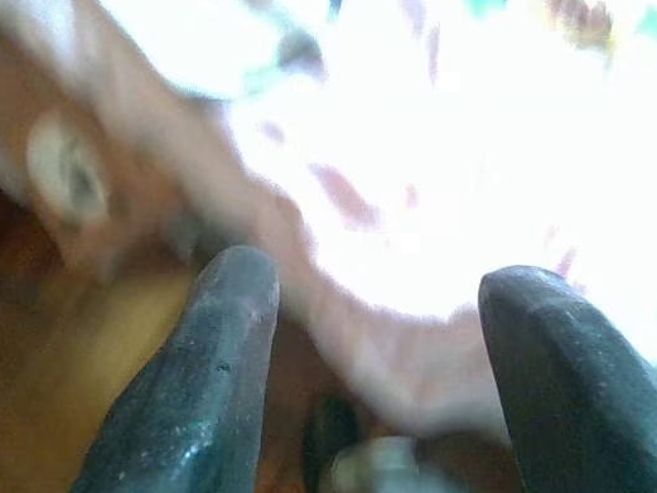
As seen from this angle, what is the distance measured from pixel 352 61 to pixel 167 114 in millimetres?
90

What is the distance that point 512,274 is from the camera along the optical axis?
0.094 meters

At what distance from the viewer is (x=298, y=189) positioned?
0.825 ft

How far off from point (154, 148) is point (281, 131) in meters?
0.063

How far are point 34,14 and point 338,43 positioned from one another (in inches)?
5.32

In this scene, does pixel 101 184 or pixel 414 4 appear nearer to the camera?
pixel 414 4

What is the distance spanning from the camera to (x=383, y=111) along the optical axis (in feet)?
0.819

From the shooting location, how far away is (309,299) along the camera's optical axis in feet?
0.964

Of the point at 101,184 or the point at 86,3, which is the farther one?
the point at 101,184

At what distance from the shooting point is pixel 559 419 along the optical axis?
0.219 ft

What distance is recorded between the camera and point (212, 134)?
9.36 inches

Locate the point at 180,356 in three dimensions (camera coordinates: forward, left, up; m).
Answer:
(0.063, 0.018, -0.014)

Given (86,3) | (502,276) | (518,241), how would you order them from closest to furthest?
(502,276) < (86,3) < (518,241)

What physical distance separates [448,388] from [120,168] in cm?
22.3

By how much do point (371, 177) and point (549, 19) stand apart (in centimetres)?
12.5

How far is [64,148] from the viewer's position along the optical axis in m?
0.270

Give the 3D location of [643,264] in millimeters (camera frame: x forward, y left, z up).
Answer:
(240, -153, -9)

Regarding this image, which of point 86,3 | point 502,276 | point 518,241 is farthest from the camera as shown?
point 518,241

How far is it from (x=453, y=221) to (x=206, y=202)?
12.8 cm

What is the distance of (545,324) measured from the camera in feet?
0.237

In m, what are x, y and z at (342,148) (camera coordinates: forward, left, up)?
(0.249, -0.007, 0.048)

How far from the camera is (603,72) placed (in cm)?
25.9

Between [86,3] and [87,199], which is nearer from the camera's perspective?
[86,3]
